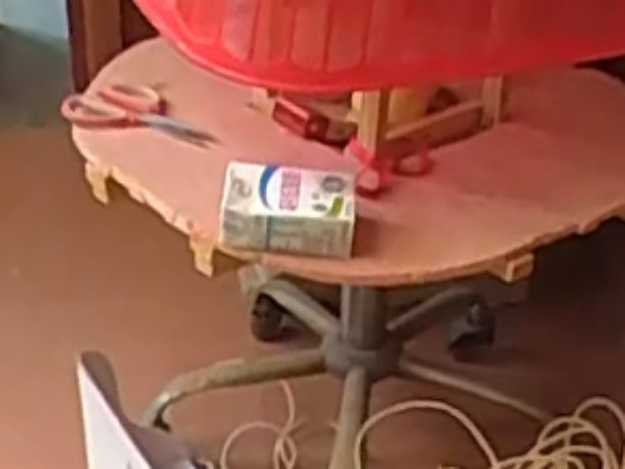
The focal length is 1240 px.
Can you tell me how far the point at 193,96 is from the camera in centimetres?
116.0

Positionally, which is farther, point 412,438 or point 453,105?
point 412,438

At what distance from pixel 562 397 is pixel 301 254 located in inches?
28.02

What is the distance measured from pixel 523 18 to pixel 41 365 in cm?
89.2

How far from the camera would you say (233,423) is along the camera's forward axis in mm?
1336

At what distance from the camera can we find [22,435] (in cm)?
141.1

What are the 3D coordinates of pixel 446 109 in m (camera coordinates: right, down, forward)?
(0.124, -0.115, 1.143)

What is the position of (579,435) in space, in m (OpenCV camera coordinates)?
(0.260, 0.197, 1.198)

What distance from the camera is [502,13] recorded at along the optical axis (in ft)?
2.69

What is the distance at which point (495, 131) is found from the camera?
1.15 metres

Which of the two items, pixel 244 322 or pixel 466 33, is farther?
pixel 244 322

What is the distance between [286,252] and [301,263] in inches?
0.61

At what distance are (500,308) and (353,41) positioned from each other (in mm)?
610

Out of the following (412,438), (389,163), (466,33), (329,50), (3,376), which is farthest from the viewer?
(3,376)

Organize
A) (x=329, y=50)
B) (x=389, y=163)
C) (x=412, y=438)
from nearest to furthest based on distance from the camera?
1. (x=329, y=50)
2. (x=389, y=163)
3. (x=412, y=438)

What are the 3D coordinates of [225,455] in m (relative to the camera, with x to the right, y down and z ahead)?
(-0.094, 0.237, 1.329)

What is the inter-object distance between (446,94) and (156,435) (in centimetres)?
48.2

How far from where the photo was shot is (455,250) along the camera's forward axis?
0.98 metres

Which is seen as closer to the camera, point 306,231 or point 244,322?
point 306,231

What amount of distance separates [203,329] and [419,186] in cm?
65.6

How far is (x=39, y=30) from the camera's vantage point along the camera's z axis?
7.595 feet

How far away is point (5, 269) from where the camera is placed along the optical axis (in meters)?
1.67

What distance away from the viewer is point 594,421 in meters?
1.20
